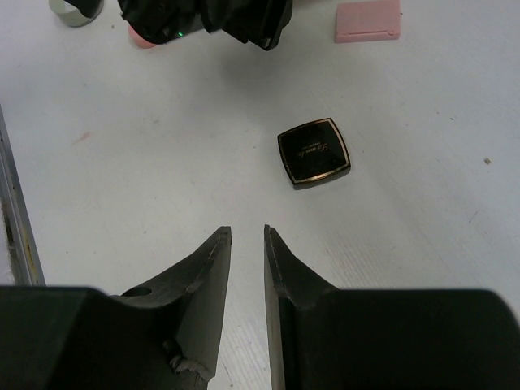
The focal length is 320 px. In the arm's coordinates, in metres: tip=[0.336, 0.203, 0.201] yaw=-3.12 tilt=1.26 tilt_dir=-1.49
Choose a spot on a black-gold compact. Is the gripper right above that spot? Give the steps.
Black-gold compact: at (313, 149)
Spot straight below the gripper: (286, 280)
Error right in the image ~ 0.033 m
Error up in the image ~ 0.130 m
Image right, in the arm's axes = (cos(yaw), sin(yaw)) = (cos(-3.12), sin(-3.12)) = (-1.000, -0.022)
Image up, in the arm's axes = (-sin(yaw), cos(yaw)) = (0.022, -1.000)
Move = error right * image right + error up * image up = 0.033 * (-1.000, -0.022) + 0.130 * (0.022, -1.000) = (-0.030, -0.131) m
Target = tip + move = (0.336, 0.203) + (-0.030, -0.131) = (0.306, 0.072) m
Length of the move = sqrt((-0.030)**2 + (-0.131)**2) = 0.134 m
Lined up (within 0.02 m)? 0.134 >= 0.02, so no
